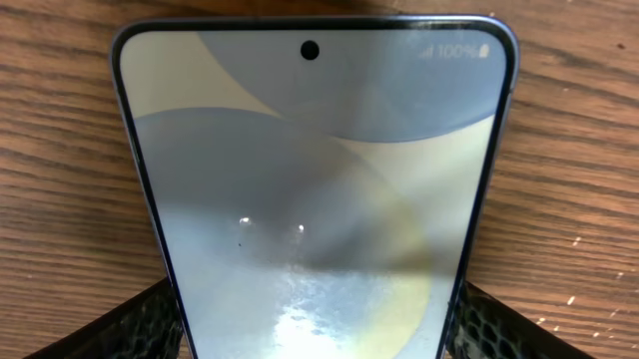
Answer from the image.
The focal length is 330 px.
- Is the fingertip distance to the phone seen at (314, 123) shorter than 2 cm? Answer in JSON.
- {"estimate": false}
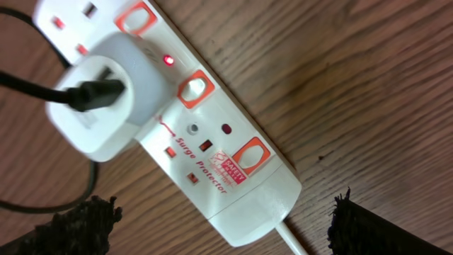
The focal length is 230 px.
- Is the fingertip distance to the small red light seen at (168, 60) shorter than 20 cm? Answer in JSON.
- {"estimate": true}
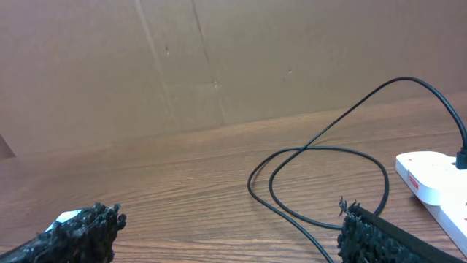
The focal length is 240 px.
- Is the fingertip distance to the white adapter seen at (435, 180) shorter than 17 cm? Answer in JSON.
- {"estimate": false}
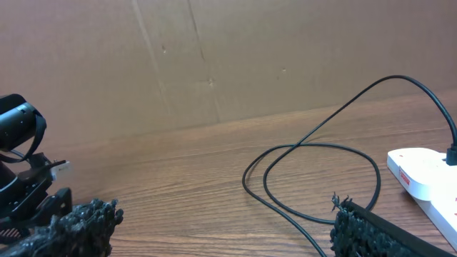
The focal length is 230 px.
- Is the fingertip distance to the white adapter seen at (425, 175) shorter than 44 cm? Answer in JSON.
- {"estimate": true}
